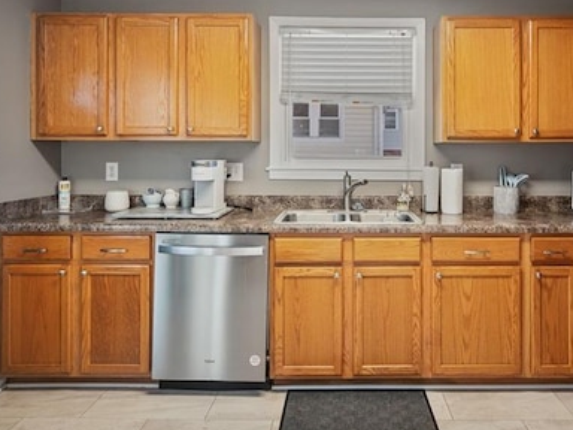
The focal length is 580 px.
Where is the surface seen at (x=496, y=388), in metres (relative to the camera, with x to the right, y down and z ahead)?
(1.15, 0.95, 3.12)

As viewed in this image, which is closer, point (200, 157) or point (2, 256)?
point (2, 256)

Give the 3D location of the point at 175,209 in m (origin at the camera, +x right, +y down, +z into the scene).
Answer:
(-0.68, -0.04, 3.68)

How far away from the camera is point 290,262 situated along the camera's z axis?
3.12 metres

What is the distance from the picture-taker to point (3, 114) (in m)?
3.32

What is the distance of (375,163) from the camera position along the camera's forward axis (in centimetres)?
377

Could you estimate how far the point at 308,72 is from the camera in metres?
3.75

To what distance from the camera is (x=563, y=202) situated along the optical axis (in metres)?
3.64

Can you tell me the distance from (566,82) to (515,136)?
437mm

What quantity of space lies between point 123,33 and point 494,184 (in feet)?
8.15

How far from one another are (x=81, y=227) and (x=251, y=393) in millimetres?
1261

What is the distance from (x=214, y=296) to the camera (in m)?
3.13

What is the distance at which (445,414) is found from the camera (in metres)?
2.85

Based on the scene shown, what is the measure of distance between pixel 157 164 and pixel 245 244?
111 centimetres

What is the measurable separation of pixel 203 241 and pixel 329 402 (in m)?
1.06

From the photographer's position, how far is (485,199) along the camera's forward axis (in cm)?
368

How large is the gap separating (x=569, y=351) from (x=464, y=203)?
43.4 inches

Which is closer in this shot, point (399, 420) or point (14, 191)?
point (399, 420)

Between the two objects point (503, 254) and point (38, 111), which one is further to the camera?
point (38, 111)

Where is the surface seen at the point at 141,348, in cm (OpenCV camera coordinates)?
(-77, 71, 323)

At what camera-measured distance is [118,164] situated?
3.90 m
